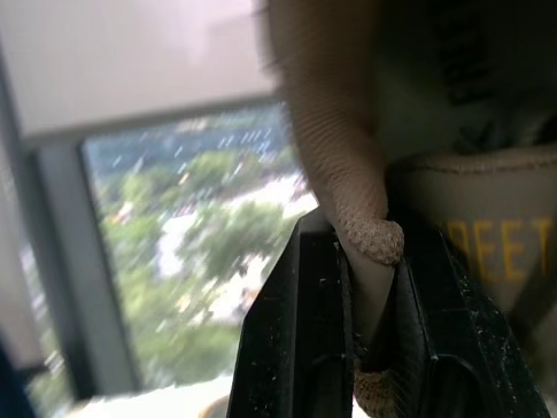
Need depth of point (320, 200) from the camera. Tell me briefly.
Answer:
It's 7.2 cm away.
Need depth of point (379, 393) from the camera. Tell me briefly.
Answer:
It's 7.8 cm away.
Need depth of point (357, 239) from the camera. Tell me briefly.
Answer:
It's 6.8 cm away.
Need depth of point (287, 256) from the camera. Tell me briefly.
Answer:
It's 7.1 cm away.
